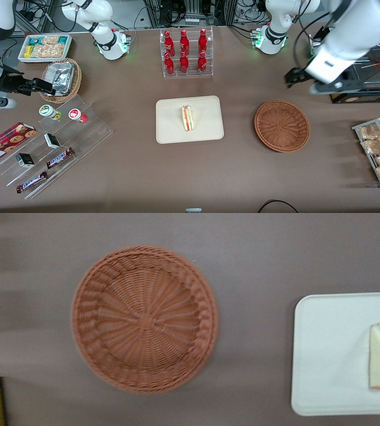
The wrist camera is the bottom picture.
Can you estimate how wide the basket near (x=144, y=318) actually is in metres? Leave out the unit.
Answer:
0.291
